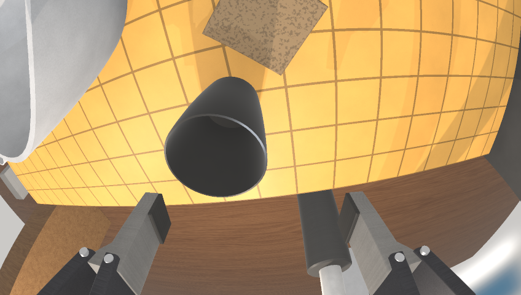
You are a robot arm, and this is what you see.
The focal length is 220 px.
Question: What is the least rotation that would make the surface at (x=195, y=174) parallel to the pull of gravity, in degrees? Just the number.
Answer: 2

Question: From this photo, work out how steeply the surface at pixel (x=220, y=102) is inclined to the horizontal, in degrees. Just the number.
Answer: 88

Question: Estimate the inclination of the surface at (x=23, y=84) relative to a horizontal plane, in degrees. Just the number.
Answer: 76

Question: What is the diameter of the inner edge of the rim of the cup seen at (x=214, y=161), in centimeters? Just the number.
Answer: 6.0

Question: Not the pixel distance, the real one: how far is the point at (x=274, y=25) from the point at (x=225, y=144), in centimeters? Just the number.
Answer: 10.5

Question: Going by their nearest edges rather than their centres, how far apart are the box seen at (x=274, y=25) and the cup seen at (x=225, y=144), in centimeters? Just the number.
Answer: 2.1

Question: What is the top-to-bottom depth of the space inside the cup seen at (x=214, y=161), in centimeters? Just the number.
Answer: 8.1

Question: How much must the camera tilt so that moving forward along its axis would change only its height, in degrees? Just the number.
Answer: 35

